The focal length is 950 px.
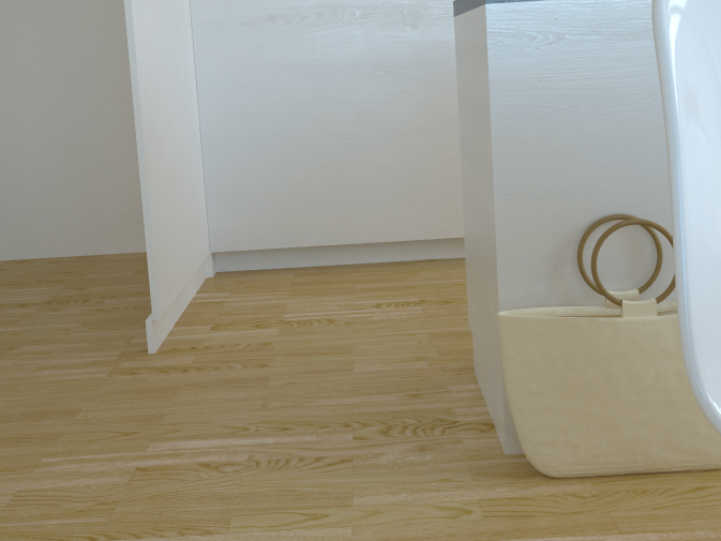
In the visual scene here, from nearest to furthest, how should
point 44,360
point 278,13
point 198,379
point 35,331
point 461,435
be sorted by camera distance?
point 461,435 → point 198,379 → point 44,360 → point 35,331 → point 278,13

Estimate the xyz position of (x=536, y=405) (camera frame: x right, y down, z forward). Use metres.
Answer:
(0.33, 0.25, 1.83)

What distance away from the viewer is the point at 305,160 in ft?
12.0

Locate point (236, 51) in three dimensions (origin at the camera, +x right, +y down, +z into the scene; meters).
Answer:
(-0.47, -0.83, 3.55)

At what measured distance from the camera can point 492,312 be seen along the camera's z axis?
2.03m

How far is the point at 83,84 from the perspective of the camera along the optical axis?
417 centimetres

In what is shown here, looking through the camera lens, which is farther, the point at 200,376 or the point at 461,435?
the point at 200,376

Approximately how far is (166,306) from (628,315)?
5.10 ft

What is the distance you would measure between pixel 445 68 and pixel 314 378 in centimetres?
156

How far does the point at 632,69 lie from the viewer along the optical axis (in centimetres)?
181

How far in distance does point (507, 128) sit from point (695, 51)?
3.09 ft

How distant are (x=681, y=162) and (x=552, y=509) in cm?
105

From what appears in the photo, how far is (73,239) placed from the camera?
14.2 feet

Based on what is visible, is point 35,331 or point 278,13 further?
point 278,13

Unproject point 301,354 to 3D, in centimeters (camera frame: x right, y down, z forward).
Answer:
(-17, 23, 272)

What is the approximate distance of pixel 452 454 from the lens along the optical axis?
2.01m

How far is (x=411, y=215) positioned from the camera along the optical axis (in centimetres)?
370

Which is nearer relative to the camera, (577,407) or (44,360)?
(577,407)

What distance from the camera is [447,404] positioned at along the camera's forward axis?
2281 millimetres

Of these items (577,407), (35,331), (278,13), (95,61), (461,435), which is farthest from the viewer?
(95,61)

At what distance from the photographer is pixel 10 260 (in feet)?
14.2

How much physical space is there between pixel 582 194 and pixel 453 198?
1.82m

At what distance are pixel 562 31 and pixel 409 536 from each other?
3.19 ft
